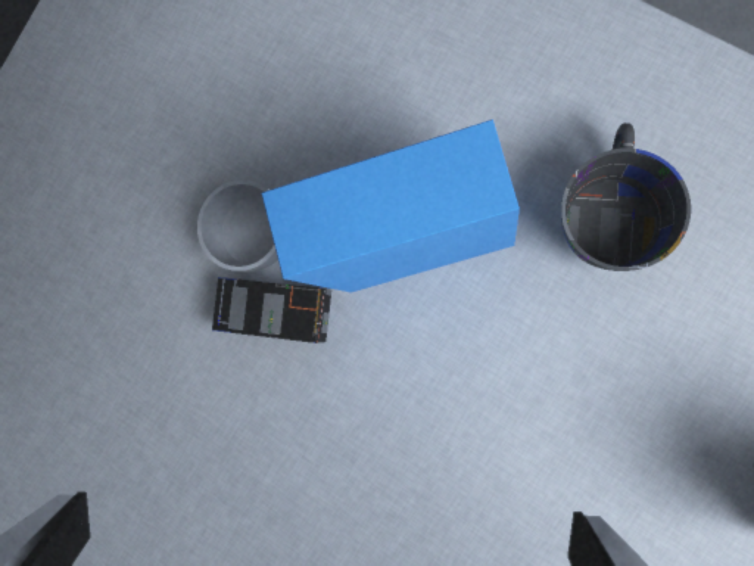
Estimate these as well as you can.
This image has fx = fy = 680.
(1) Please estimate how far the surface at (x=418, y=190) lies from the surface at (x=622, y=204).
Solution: 23.5 centimeters
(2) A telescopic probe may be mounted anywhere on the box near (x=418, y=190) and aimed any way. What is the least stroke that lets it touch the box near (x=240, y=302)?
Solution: 1.6 centimeters
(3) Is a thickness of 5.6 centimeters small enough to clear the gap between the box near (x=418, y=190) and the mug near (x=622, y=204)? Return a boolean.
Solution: False
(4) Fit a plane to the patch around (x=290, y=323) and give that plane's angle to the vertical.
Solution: 90 deg
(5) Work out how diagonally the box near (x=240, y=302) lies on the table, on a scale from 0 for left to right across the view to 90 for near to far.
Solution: 6 deg
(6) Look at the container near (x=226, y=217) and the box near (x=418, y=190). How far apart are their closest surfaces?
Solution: 3.6 centimeters
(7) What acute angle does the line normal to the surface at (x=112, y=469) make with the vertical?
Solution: 0 deg
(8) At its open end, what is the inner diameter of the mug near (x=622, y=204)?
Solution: 8.3 centimeters
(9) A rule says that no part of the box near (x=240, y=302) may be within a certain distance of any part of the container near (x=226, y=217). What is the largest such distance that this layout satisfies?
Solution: 0.7 centimeters
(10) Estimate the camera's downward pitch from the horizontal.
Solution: 79 deg
